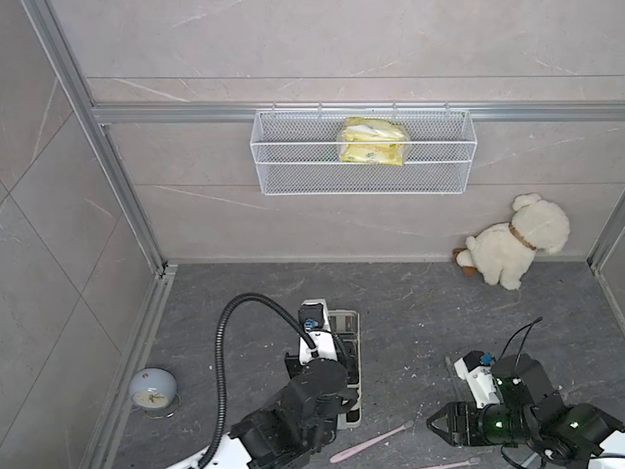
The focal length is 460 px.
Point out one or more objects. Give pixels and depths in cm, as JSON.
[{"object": "white wire mesh basket", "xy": [337, 153], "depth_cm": 89.6}, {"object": "white plush dog toy", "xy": [498, 253], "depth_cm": 111.9}, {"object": "yellow wipes packet", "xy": [365, 140], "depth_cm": 89.0}]
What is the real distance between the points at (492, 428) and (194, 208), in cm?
85.5
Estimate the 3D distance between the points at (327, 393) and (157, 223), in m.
0.870
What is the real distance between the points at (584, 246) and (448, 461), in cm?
73.3
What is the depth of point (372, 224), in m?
1.180
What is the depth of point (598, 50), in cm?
85.8
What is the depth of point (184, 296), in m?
1.167
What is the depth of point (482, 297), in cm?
116.0
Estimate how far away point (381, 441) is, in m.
0.915
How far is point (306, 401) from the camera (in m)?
0.520
